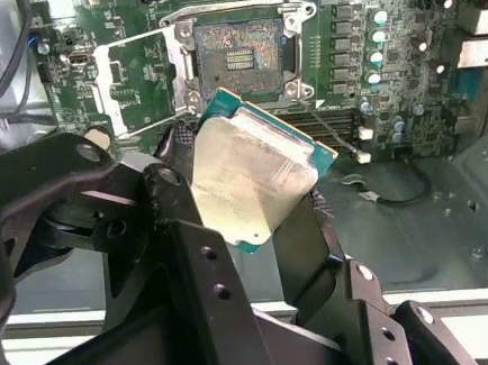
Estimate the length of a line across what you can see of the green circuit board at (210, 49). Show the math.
Real size ≈ 28.2 cm
Endpoints: (34, 49), (446, 49)
Size in the image = 446 - 34 = 412 px
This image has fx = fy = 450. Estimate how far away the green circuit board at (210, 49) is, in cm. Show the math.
Depth = focal length × real size / size in the image = 450 × 28.2 / 412 = 30.8 cm
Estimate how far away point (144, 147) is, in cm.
35.0
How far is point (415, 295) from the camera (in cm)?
23.0
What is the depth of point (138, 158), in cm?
12.5
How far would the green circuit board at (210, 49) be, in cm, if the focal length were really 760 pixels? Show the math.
Depth = focal length × real size / size in the image = 760 × 28.2 / 412 = 52.0 cm
